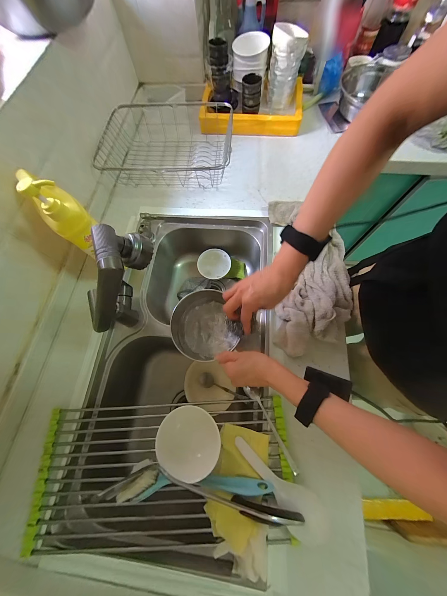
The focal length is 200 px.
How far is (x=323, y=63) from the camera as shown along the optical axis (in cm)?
74.5

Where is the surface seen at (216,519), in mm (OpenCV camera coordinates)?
(-11, 362, 326)

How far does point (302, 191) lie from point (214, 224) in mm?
280

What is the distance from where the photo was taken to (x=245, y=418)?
0.397m

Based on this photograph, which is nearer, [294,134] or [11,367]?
[11,367]

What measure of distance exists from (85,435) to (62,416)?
64mm

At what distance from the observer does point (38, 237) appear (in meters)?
0.427

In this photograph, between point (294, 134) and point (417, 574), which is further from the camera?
point (294, 134)

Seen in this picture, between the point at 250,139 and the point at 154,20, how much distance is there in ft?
1.559

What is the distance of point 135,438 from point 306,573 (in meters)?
0.367

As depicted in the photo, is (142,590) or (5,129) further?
(5,129)

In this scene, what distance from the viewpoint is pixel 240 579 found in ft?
1.057

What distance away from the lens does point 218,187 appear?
62.4 centimetres

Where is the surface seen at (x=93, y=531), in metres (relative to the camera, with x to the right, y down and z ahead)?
(-0.223, 0.402, 0.343)

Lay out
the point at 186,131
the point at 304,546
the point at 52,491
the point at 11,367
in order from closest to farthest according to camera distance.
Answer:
the point at 304,546 < the point at 52,491 < the point at 11,367 < the point at 186,131

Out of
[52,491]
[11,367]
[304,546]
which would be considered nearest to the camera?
[304,546]

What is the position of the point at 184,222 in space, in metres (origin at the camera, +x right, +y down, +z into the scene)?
(-0.116, -0.222, 0.590)

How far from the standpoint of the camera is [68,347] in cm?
47.4

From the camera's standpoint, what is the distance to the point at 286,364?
1.463 ft

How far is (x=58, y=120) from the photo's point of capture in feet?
1.501

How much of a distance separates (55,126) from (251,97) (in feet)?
1.827

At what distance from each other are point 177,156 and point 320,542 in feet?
3.279

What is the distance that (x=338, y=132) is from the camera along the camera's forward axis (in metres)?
0.659
